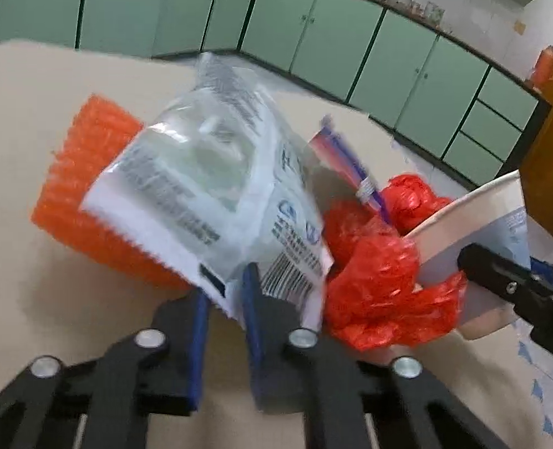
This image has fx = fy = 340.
### Next: the spot at <361, 154> or the spot at <137, 42>, which is closer to the camera?
A) the spot at <137, 42>
B) the spot at <361, 154>
B) the spot at <361, 154>

### Range to the spot at <318, 348>?
A) 3 cm
B) 8 cm
C) 5 cm
B) 8 cm

### What's the as-the-crow-flies distance from the spot at <148, 80> to the spot at <475, 103>?
A) 37 cm
B) 114 cm
C) 65 cm
D) 201 cm
D) 201 cm

### the depth at the spot at <475, 103>?
A) 370 cm
B) 79 cm
C) 171 cm
C) 171 cm

### When you look at this picture and think about how far things are from the camera, which would you say is nearer, the spot at <148, 80> or the spot at <484, 2>?
A) the spot at <484, 2>
B) the spot at <148, 80>
B) the spot at <148, 80>

### How far does the spot at <379, 14> lie from the point of view of this shot?
A) 175 cm
B) 83 cm
A) 175 cm

### What is the Euclidean distance between the spot at <137, 42> and the spot at <379, 14>?
A) 79 cm
B) 23 cm
C) 145 cm
D) 43 cm
C) 145 cm

